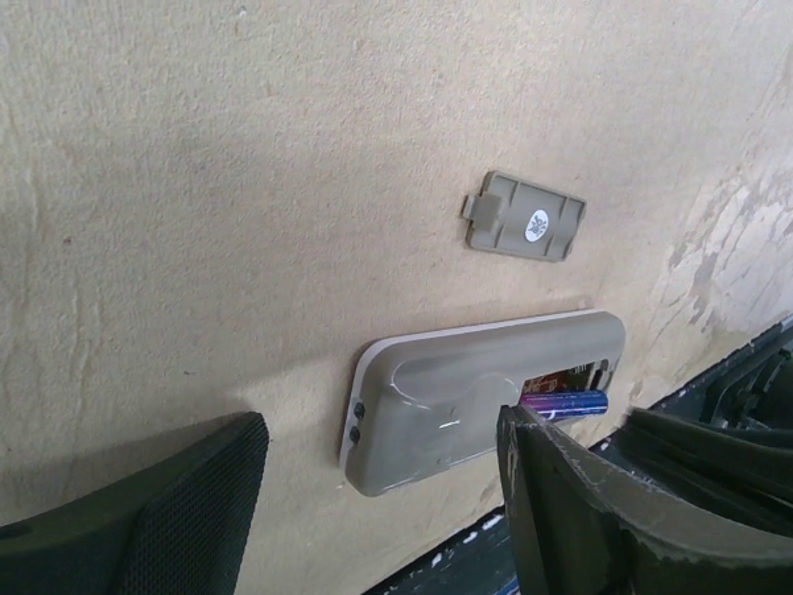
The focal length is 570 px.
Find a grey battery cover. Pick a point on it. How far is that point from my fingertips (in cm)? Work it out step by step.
Where the fingertips would meet: at (387, 415), depth ~ 14.8 cm
Grey battery cover: at (523, 217), depth ~ 18.5 cm
Ahead = object depth - fingertip depth = 18.5 - 14.8 = 3.7 cm
Right of the fingertips ~ 4.2 cm
Down from the fingertips ~ -5.8 cm
Straight-line distance = sqrt(ahead**2 + right**2 + down**2) = sqrt(3.7**2 + 4.2**2 + (-5.8)**2) = 8.1 cm
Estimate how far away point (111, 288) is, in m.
0.112
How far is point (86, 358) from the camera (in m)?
0.114
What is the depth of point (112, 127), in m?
0.101
